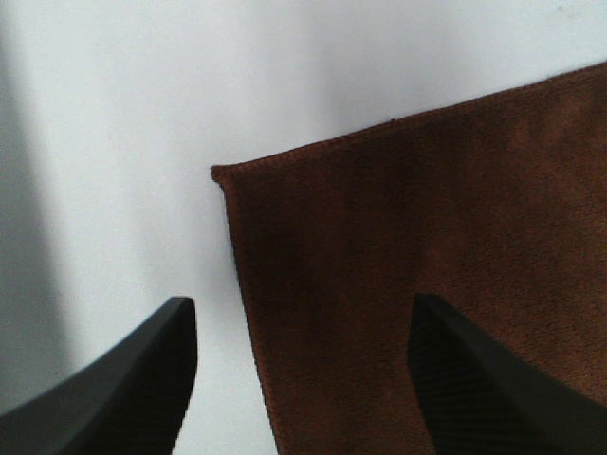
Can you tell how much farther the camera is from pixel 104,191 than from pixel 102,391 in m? 0.109 meters
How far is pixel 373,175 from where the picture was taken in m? 0.178 meters
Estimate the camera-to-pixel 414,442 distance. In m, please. 0.180 meters
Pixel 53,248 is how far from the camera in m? 0.186 meters
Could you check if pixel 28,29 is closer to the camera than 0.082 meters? No
